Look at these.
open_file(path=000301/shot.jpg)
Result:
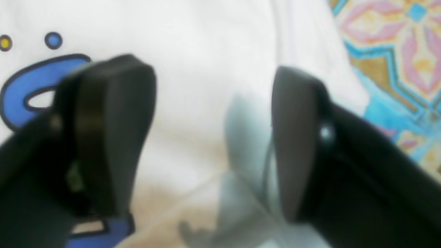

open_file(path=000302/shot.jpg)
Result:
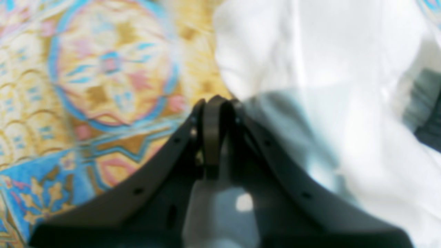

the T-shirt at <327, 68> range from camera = 99 mm
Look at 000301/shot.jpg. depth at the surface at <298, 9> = 203 mm
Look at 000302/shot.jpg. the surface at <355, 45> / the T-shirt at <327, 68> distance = 21 mm
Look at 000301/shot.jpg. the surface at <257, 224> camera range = 211 mm
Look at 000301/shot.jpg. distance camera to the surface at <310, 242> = 207 mm
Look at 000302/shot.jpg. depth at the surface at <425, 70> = 103 mm
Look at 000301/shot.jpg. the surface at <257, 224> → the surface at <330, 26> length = 116 mm
